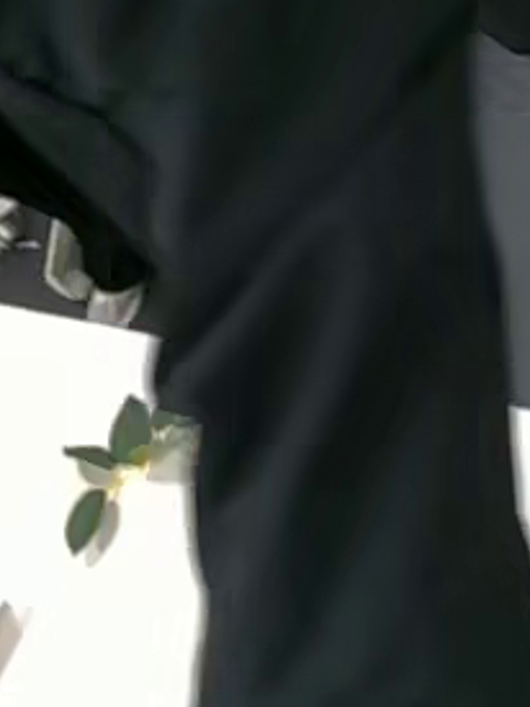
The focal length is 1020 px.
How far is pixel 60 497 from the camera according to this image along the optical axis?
70.6 centimetres

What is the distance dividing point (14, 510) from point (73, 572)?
0.288ft

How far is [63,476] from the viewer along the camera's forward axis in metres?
0.71

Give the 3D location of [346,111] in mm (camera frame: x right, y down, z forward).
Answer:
(20, -61, 251)

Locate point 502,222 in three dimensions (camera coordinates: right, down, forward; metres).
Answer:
(0.374, -0.207, 1.557)

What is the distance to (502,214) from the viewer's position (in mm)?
1566

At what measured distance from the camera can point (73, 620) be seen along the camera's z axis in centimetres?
64.0

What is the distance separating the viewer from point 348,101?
251mm

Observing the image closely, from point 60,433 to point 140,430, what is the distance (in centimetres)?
8.9

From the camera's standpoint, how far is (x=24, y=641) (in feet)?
2.15

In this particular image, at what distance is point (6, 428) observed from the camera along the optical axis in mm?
780

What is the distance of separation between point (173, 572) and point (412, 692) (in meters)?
0.38

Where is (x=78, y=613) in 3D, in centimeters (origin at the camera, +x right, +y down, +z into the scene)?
(-11.3, 15.8, 64.1)

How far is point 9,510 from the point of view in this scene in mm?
728

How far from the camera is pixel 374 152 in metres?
0.25
